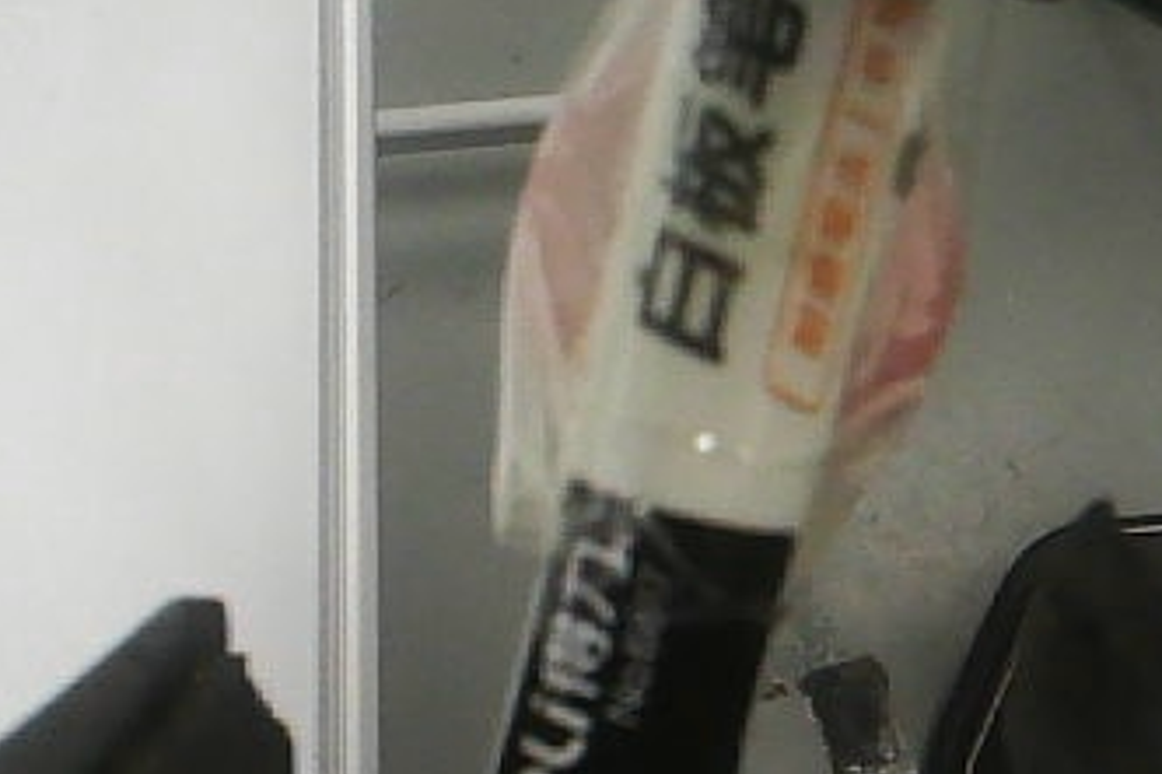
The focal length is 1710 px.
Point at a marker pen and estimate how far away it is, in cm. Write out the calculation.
Pixel: (778, 127)
Edge pixels: (570, 481), (795, 530)
Apparent size = √((795 − 570)² + (530 − 481)²) = 230 px
Physical size ≈ 1.4 cm
Depth = focal length × physical size ÷ apparent size = 1710 × 1.4 ÷ 230 = 10.4 cm
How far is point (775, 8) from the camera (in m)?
0.10
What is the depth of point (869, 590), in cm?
110.8
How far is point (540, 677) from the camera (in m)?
0.10
